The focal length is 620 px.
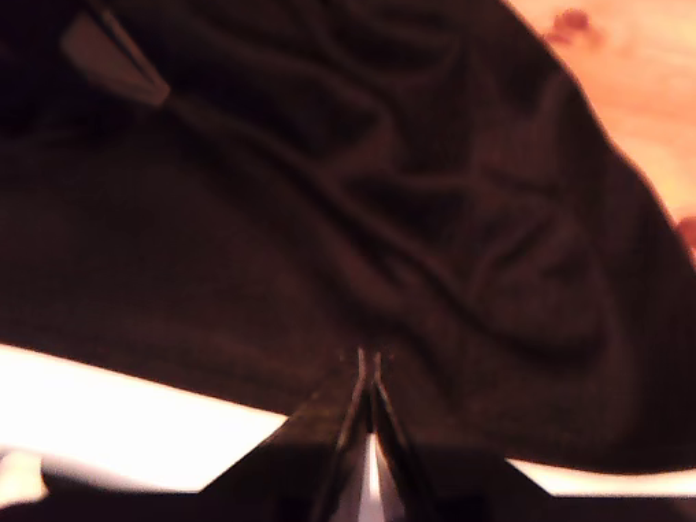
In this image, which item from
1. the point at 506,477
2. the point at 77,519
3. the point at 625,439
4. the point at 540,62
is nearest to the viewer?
the point at 77,519

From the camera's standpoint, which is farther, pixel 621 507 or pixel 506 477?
pixel 506 477

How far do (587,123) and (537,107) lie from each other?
2.2 centimetres

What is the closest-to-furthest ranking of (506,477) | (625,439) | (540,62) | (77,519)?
(77,519)
(506,477)
(625,439)
(540,62)

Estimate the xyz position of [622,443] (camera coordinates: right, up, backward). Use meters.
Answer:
(0.090, -0.060, -0.206)

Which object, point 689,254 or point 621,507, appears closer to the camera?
point 621,507

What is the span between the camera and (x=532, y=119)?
0.879 ft

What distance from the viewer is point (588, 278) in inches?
9.08

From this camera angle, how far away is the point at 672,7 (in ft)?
0.963

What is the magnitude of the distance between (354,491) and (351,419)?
1.5 cm

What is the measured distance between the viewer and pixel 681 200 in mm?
237

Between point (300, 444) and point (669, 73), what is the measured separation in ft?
0.849

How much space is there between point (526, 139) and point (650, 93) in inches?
2.33

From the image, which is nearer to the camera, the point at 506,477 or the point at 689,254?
the point at 506,477

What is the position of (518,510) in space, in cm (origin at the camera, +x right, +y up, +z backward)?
(1.5, -2.2, -5.6)

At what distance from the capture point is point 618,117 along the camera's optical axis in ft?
0.866

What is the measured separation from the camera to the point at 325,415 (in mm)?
100

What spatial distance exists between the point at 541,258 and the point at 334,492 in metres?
0.171

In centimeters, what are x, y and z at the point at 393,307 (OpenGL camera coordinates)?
(1.7, -1.8, -23.7)

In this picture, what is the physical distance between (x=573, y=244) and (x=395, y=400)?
0.157 m

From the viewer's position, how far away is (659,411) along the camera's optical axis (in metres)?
0.208

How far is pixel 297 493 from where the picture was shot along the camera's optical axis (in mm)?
71

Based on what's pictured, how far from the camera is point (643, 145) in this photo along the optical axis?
0.253 meters
